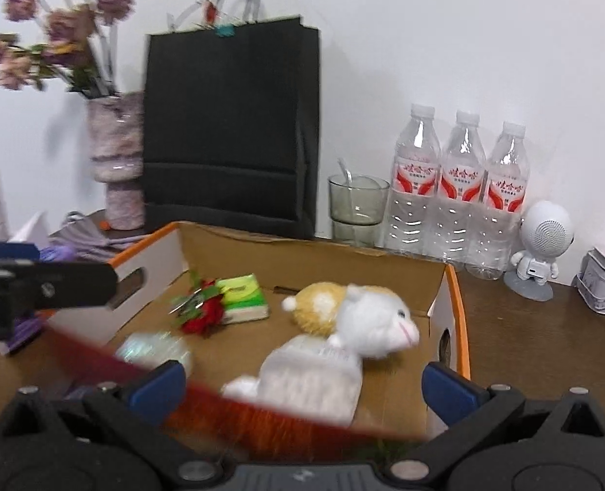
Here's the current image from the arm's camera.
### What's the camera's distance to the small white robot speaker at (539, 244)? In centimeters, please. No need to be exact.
Close to 42 cm.

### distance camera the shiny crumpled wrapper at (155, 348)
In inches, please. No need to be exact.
Looks like 10 in.

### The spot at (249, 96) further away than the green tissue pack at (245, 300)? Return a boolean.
True

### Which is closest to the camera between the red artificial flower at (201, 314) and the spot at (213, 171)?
The red artificial flower at (201, 314) is the nearer one.

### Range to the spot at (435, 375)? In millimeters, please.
It's roughly 117 mm from the lens.

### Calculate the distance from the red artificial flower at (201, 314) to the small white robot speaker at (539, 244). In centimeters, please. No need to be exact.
Close to 43 cm.

